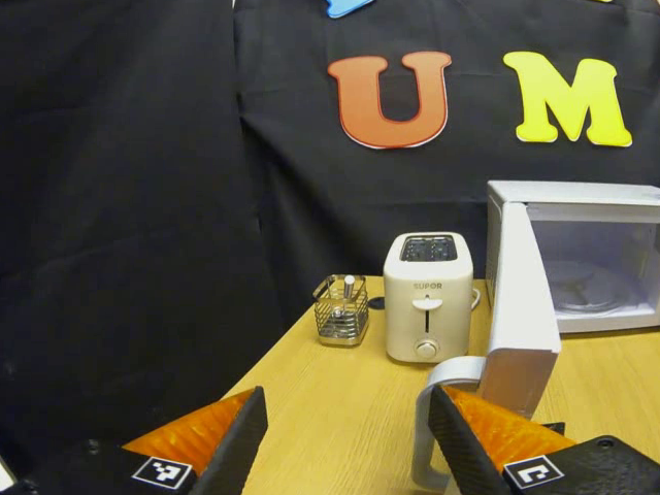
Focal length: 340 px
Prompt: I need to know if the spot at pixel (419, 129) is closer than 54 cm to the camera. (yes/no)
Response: No

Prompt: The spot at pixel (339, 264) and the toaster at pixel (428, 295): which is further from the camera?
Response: I'd go with the spot at pixel (339, 264).

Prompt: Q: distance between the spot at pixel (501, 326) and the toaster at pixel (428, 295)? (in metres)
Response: 0.260 m

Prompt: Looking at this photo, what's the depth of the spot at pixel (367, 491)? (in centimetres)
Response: Maybe 22.3 cm.

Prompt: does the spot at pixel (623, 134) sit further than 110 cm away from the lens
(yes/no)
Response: No

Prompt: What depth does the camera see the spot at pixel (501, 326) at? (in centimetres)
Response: I'd estimate 12.5 cm.

